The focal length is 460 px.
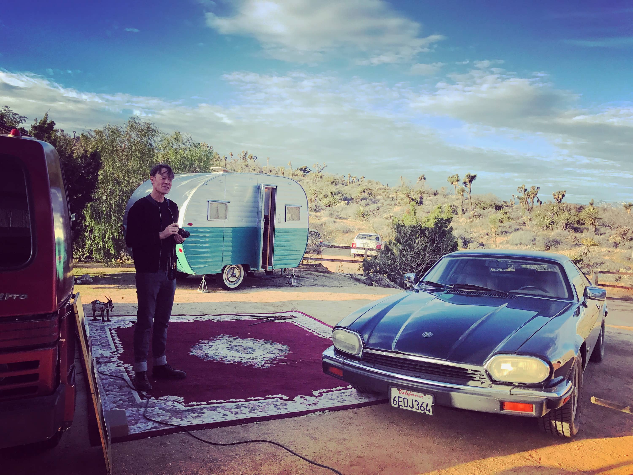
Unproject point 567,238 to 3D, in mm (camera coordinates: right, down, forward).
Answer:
(16444, 62, 29844)

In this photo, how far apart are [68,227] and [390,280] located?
14.3 meters

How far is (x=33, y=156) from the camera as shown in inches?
102

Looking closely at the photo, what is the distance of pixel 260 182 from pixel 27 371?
964 cm

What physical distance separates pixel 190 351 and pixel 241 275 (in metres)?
6.08

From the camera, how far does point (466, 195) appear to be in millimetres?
48875

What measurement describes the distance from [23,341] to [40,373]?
208 mm

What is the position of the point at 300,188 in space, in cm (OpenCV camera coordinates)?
(-46, -138, 1284)

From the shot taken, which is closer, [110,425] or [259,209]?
[110,425]

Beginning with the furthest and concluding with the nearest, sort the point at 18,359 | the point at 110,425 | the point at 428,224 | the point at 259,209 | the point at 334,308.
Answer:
1. the point at 428,224
2. the point at 259,209
3. the point at 334,308
4. the point at 110,425
5. the point at 18,359

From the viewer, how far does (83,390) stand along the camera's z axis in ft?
15.4

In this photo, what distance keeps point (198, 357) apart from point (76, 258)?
38.7 feet

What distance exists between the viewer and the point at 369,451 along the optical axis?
340 cm

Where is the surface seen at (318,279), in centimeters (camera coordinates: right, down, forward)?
(6, 132, 1442)

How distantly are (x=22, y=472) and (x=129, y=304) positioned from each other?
614 cm

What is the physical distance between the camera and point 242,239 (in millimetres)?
11586

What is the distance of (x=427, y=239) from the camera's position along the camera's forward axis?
16.5 m

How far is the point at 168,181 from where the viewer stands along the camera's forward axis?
4363 mm

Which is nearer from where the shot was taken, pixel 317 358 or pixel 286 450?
pixel 286 450

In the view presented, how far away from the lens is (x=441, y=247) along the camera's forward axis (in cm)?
1656

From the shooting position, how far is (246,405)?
4105 millimetres

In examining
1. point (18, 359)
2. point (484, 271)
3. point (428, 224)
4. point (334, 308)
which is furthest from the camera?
point (428, 224)

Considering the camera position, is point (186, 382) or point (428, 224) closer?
point (186, 382)
